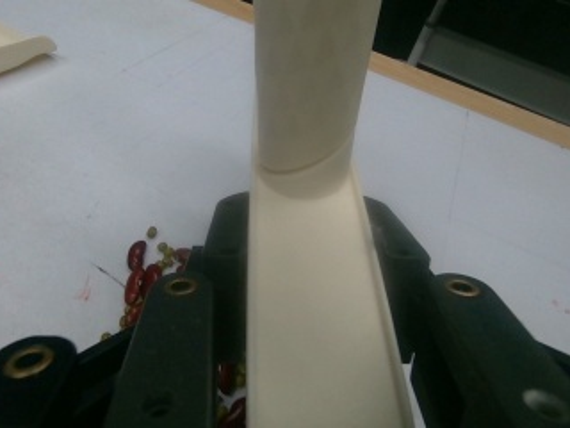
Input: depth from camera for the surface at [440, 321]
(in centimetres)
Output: About 6.5 centimetres
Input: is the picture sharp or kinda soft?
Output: it's a bit soft and grainy, with fairly dim lighting.
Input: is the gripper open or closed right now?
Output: it's closed on a cream-colored piece between its fingers.
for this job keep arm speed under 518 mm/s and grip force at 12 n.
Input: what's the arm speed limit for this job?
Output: 518 mm/s
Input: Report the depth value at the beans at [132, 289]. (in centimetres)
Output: About 15.7 centimetres
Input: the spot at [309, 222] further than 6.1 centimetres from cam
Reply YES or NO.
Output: YES
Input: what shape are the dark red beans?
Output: kidney-shaped ovals
